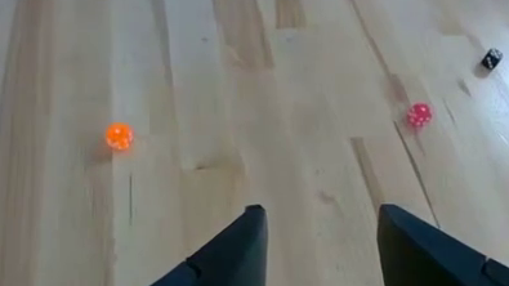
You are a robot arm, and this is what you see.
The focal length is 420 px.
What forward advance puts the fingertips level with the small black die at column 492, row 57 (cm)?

About 31.5 centimetres.

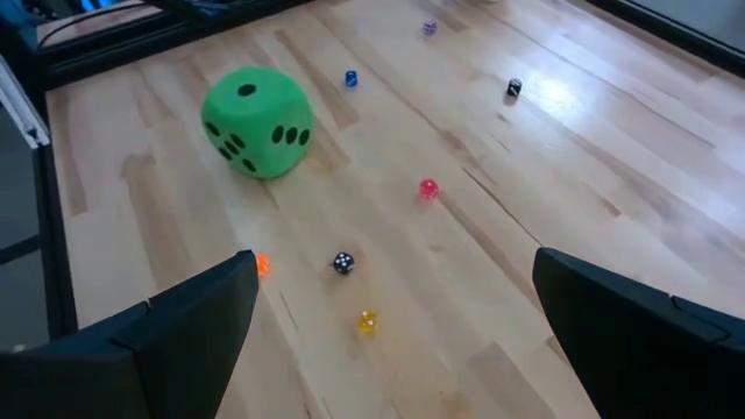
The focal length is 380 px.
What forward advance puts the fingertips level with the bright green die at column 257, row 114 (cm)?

About 23.8 centimetres.

